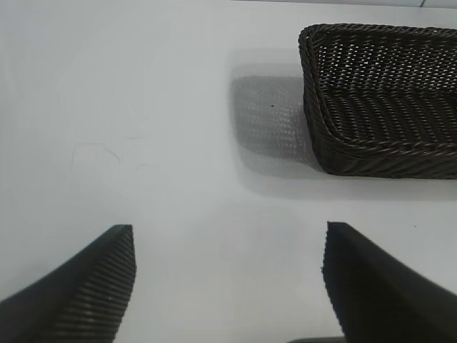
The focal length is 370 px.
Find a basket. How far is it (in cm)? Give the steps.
Location: (380, 103)
Edge pixels: (378, 25), (378, 176)
Span in the image = 176 - 25 = 151 px
Actual span ≈ 18.6 cm
Depth = focal length × actual span / span in the image = 370 × 18.6 / 151 = 45.6 cm
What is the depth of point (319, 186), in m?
0.43
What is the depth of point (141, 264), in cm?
35.6
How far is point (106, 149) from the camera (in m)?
0.43
